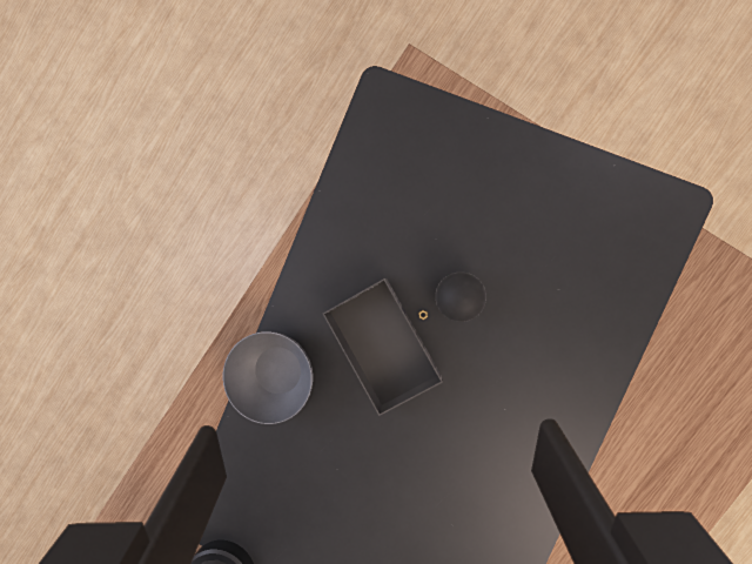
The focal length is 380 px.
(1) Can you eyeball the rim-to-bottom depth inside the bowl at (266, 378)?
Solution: 3.6 cm
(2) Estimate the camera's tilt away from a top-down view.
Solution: 6°
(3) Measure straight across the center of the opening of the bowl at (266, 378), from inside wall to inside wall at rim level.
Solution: 10.6 cm
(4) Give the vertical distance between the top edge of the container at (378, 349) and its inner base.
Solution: 3.1 cm
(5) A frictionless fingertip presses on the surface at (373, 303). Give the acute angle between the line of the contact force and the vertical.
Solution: 0°
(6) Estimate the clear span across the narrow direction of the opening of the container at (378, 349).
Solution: 8.0 cm
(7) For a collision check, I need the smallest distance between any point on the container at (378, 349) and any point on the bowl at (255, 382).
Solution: 4.0 cm
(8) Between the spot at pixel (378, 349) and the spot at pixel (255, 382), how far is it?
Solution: 16.3 cm
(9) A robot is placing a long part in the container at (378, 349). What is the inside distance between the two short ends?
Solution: 13.2 cm
